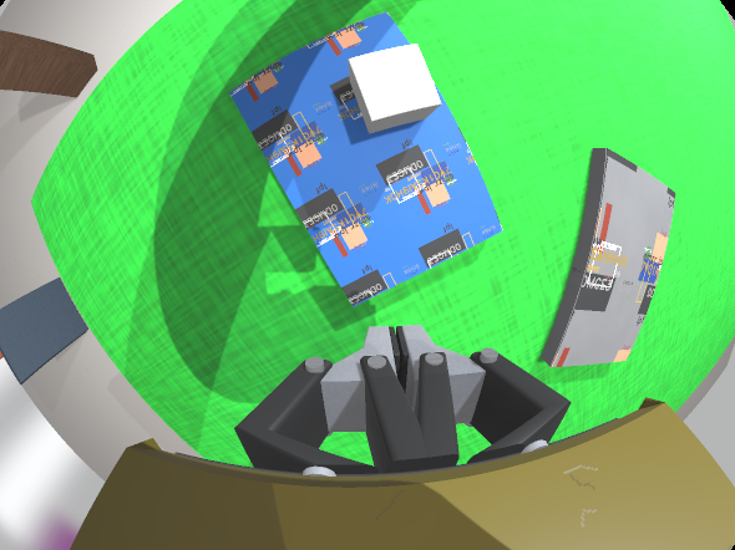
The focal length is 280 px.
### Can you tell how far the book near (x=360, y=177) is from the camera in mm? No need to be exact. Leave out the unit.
168

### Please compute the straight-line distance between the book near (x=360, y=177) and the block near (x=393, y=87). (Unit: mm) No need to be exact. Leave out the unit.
61

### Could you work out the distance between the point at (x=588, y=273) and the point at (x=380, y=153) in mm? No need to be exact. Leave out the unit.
195

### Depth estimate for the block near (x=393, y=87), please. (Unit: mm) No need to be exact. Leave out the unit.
119

